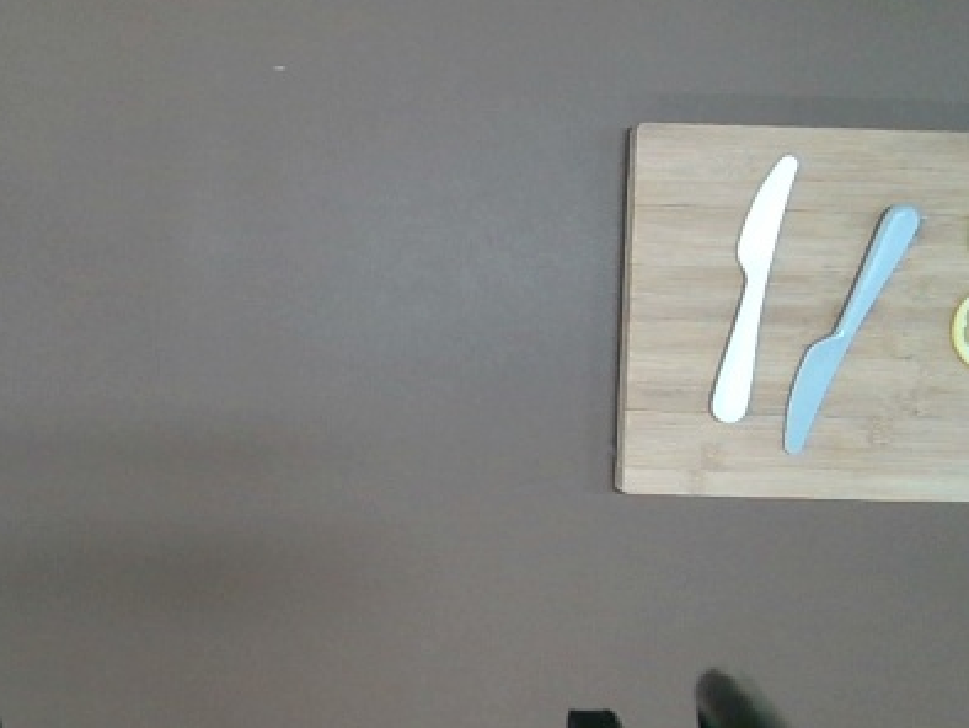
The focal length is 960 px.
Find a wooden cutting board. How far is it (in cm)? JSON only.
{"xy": [913, 426], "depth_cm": 62.1}
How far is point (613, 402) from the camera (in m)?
0.632
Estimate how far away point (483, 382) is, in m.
0.631
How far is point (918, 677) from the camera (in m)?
0.645
